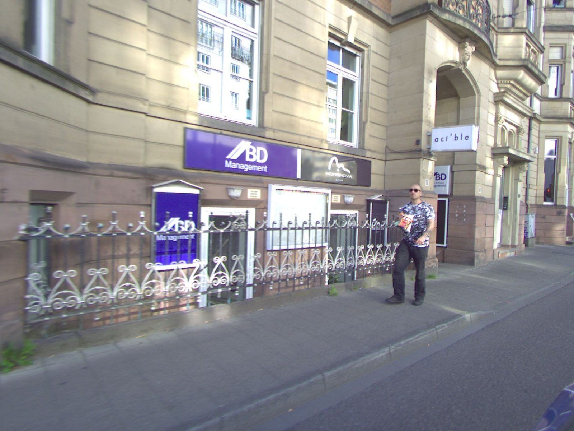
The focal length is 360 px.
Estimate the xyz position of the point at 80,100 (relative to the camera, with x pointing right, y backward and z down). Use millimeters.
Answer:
(-2337, -4029, -1251)

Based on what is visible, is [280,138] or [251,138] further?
[280,138]

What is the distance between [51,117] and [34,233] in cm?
119

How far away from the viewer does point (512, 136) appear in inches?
460

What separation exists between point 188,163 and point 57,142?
1.71 m

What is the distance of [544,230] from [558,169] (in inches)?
109

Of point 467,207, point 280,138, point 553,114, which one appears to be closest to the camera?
point 280,138

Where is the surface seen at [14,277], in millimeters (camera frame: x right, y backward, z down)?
(-2877, -3787, 628)

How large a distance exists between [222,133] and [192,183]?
2.97 ft

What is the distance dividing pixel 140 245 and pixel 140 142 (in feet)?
4.20

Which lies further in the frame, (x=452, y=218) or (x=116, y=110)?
(x=452, y=218)

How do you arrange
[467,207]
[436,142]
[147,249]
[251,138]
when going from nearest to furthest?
[147,249], [251,138], [436,142], [467,207]

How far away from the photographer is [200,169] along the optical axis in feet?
17.2

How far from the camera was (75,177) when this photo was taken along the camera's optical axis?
12.6 ft

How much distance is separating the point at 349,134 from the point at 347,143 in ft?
1.76

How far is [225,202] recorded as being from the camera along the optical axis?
18.2ft

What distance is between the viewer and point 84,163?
402 centimetres

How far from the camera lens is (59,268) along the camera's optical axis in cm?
376

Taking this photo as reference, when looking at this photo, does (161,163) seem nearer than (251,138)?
Yes

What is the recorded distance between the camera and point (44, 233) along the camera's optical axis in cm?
322

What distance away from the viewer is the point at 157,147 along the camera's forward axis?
4827mm

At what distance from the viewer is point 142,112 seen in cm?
460

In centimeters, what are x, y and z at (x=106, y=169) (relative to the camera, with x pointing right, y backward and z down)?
(-215, -426, -53)
